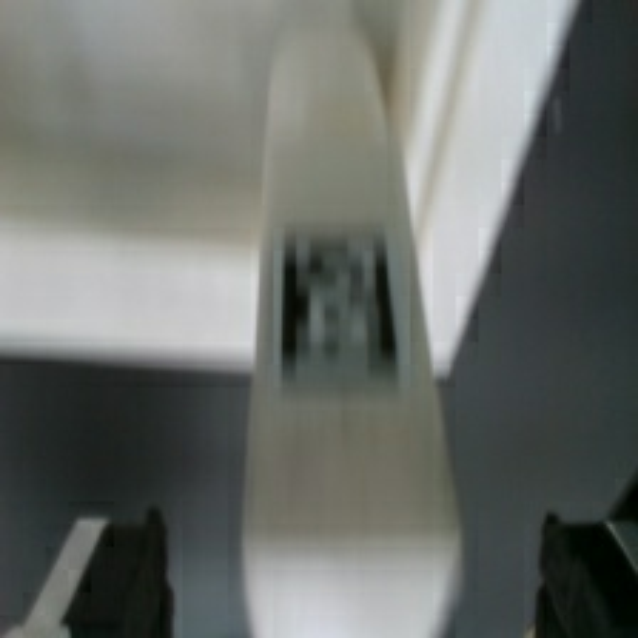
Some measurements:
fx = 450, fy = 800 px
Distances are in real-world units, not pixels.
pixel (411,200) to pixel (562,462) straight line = 16.9 cm
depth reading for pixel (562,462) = 24.4 cm
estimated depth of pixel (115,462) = 21.8 cm
